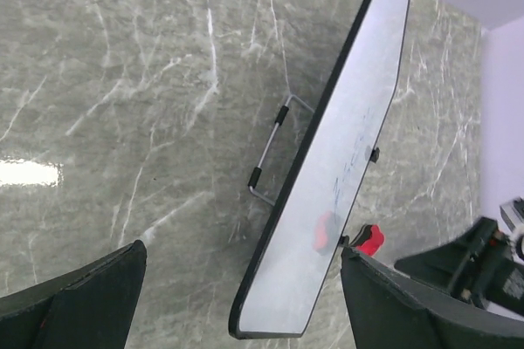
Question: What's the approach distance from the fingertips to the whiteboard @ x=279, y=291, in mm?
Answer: approximately 42 mm

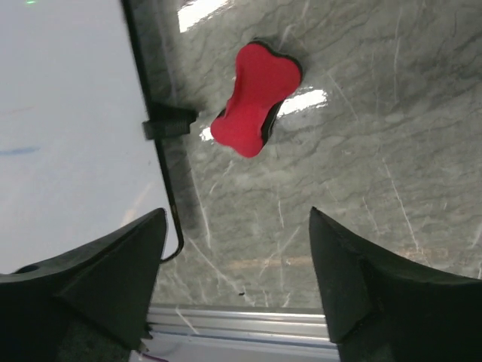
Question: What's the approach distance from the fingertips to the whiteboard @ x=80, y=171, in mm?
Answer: approximately 58 mm

